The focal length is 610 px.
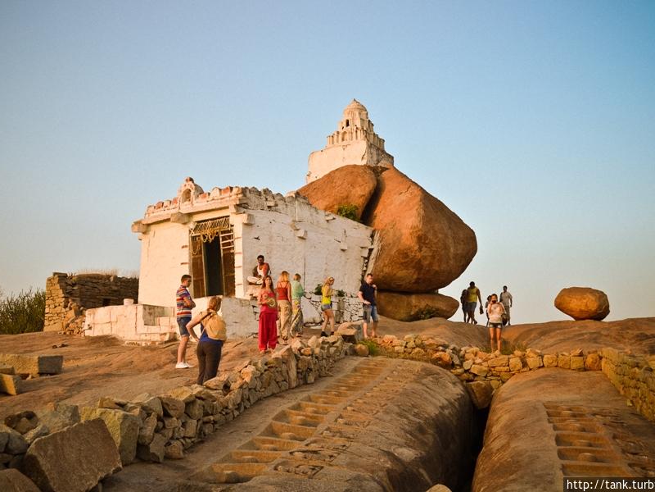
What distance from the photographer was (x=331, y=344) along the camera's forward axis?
12.5m

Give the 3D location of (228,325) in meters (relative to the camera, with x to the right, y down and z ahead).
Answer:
(-2.33, 1.86, 14.42)

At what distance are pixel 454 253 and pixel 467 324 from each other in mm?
2747

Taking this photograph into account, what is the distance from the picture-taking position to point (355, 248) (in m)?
21.1

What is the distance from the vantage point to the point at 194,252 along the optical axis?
1766 centimetres

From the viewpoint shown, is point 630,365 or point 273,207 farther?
point 273,207

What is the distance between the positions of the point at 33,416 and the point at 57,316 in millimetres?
14813

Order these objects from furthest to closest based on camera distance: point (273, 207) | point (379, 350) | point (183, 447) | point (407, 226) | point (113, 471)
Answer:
1. point (407, 226)
2. point (273, 207)
3. point (379, 350)
4. point (183, 447)
5. point (113, 471)

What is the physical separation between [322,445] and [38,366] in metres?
6.97

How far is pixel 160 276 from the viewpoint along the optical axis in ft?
59.5

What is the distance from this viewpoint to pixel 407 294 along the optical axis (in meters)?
22.3

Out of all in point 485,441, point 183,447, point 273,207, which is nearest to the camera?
point 183,447

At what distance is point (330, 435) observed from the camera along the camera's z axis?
771 cm

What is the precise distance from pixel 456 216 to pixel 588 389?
1336cm

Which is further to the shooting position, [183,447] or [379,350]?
[379,350]

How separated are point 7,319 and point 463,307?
16.3 metres

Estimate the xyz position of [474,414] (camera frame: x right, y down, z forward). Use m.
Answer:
(3.05, 3.49, 12.70)

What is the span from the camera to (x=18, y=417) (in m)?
5.61

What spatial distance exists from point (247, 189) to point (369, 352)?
5.74 meters

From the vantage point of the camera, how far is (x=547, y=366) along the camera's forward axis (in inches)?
523

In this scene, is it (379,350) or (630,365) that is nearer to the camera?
(630,365)

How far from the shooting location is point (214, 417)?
7.90 metres

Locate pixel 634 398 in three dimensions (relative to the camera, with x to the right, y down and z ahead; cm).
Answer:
(466, 230, 930)
